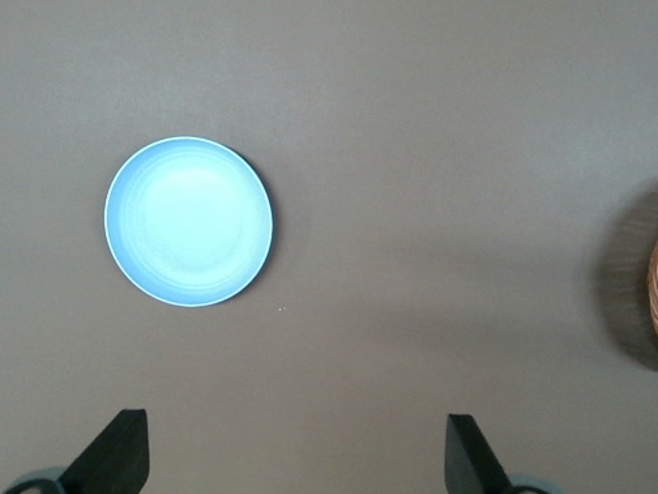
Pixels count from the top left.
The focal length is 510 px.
What depth would a depth sensor at the camera report for the spot at pixel (644, 158)?
Answer:
0.585 m
Give the depth of the spot at pixel (132, 493) relative to the camera.
Answer:
0.140 m
Distance of the spot at pixel (469, 404) from the lens?
Answer:
0.637 m
how far away is the spot at pixel (641, 273) from the spot at pixel (469, 404)
Answer:
0.262 m
How far off is the spot at pixel (34, 239) from whoever took this picture?
Answer:
0.625 m
